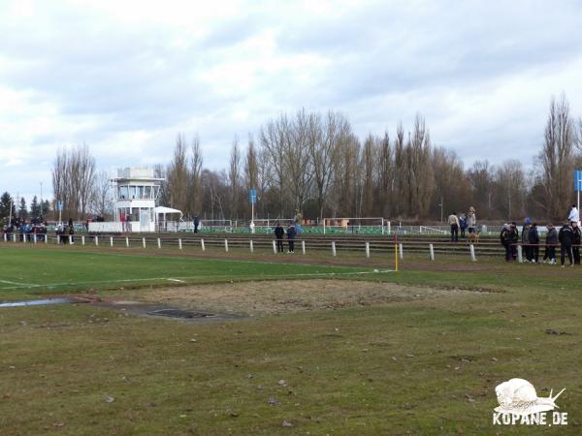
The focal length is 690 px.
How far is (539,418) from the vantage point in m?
5.96

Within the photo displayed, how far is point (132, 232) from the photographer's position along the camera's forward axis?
2689 inches

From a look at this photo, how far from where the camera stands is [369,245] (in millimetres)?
37281

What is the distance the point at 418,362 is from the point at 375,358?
560 mm

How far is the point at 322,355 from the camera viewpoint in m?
8.99

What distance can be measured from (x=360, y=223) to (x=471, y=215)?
98.7ft

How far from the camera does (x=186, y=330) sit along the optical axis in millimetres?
11289

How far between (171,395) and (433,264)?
2284 cm

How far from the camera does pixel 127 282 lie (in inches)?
814

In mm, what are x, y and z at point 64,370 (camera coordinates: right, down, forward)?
(-2684, 1810, 8180)

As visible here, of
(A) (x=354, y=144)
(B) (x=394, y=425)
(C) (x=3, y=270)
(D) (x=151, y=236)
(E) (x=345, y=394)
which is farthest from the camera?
(A) (x=354, y=144)

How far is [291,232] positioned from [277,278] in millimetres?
18648

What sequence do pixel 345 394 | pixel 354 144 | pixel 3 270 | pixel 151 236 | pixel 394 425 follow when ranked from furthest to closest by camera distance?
pixel 354 144
pixel 151 236
pixel 3 270
pixel 345 394
pixel 394 425

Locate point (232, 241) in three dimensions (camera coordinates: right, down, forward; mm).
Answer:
(-4049, 1640, 47625)

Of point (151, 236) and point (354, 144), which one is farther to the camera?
point (354, 144)

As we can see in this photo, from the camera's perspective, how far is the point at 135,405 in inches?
259

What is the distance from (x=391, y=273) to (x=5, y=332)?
50.1 feet

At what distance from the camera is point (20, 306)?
1458 centimetres

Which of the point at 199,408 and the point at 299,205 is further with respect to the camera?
the point at 299,205

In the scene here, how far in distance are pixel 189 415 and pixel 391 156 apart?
225 ft

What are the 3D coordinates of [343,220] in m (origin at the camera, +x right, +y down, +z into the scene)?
(4.54, 0.21, 59.28)

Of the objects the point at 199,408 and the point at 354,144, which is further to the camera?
the point at 354,144

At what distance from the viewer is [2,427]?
588cm
